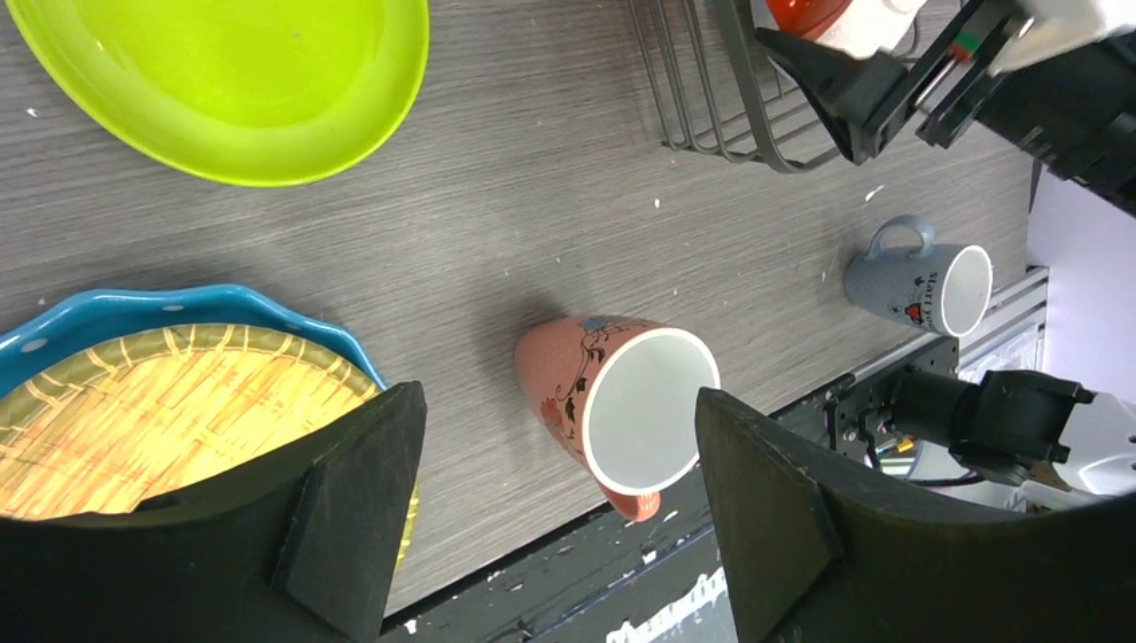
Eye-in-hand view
range to the pink mug at (x=578, y=365) ... 265 millimetres.
range to the lime-green plate at (x=257, y=90) ... 250 millimetres.
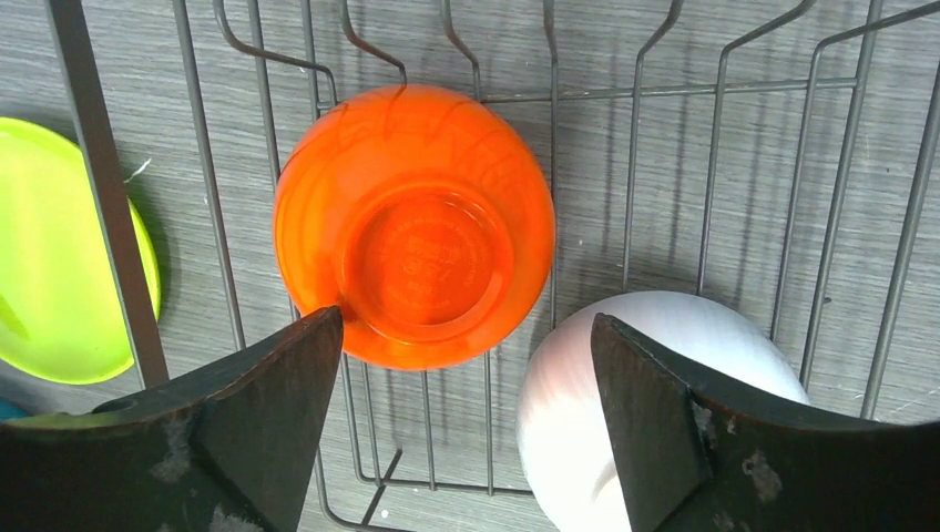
range to the white bowl at (x=565, y=453) ... 173 millimetres.
range to the orange bowl at (x=416, y=215) ... 143 millimetres.
